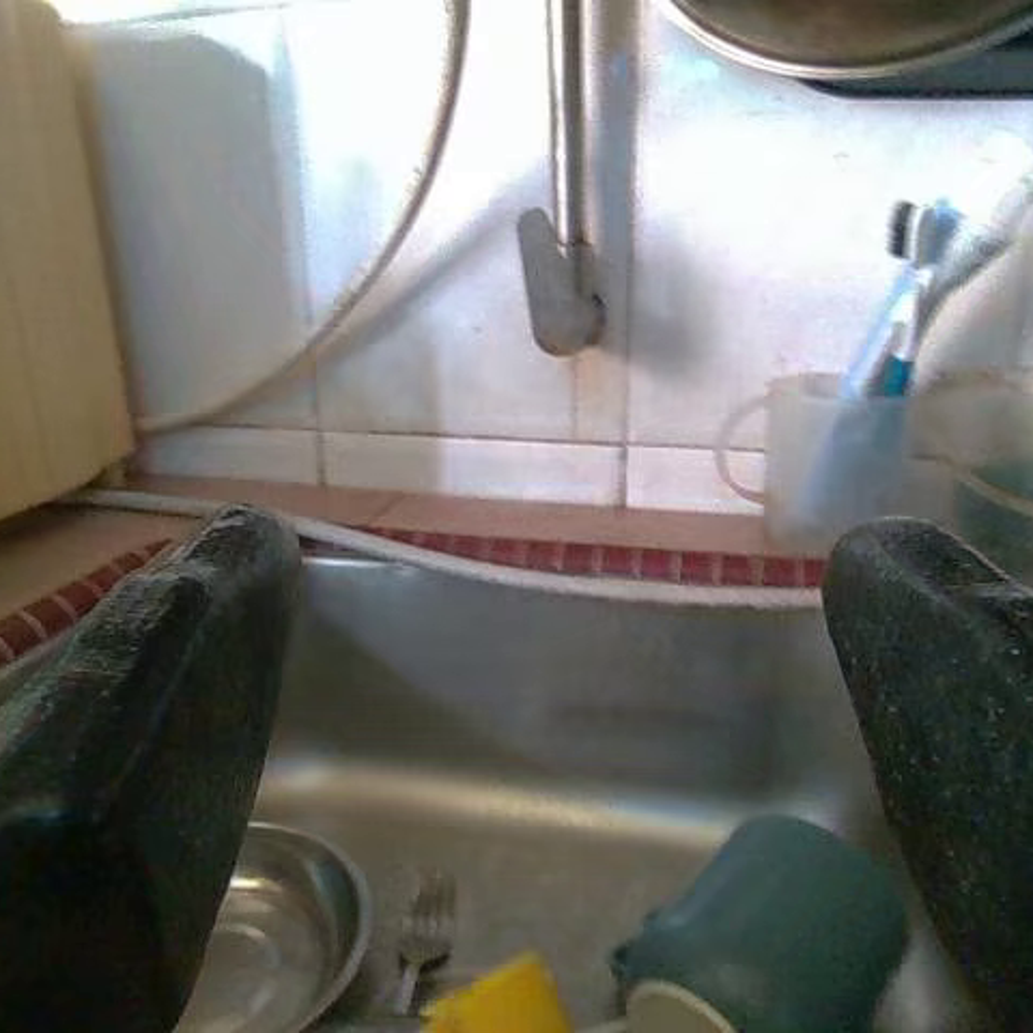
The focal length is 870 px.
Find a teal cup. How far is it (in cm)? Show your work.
Location: (769, 947)
Edges: (675, 901), (900, 961)
Apparent size = √((900 - 675)² + (961 - 901)²) = 233 px
True size ≈ 8.5 cm
Depth = focal length × true size / apparent size = 870 × 8.5 / 233 = 31.7 cm
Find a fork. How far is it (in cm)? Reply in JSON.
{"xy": [422, 926], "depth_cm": 40.4}
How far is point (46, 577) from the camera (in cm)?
41.7
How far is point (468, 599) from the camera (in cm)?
44.1
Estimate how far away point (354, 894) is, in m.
0.41
